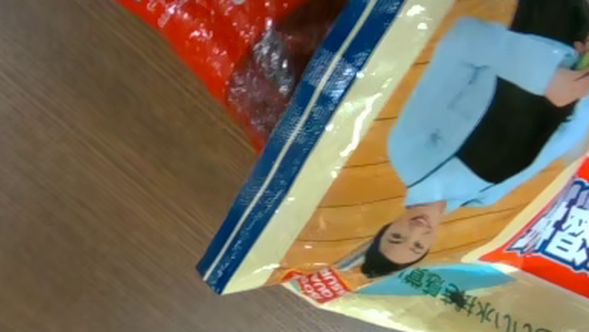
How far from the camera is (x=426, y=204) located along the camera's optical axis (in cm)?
13.1

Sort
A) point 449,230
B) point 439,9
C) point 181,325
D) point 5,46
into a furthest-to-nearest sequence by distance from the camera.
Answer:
point 181,325
point 5,46
point 449,230
point 439,9

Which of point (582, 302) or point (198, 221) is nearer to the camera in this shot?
point (582, 302)

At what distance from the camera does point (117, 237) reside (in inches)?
8.63

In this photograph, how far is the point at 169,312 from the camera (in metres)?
0.227

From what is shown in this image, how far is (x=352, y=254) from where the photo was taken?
0.135m

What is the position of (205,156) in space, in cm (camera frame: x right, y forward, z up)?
(-3.8, 21.1, 0.4)

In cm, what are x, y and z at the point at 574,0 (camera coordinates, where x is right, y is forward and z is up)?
(6.2, 11.6, 3.6)

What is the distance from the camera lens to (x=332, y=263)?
5.40 inches

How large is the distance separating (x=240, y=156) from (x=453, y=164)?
0.342 ft

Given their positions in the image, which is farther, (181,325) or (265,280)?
(181,325)

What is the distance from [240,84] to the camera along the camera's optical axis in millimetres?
171

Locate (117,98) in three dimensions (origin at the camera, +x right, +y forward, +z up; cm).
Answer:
(-7.4, 20.6, 2.8)

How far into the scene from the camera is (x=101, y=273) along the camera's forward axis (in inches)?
8.79

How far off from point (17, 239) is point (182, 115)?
0.099m

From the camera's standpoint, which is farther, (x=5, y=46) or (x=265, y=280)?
(x=5, y=46)

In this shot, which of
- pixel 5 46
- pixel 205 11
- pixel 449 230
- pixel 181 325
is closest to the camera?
pixel 449 230

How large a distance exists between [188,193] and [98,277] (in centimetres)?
6.1

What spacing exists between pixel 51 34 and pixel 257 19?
9.4 cm

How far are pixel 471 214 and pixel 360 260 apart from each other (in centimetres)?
3.2

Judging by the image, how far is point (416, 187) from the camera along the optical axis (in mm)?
129

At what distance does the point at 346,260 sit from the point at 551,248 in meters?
0.082

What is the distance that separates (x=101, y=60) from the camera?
0.202m
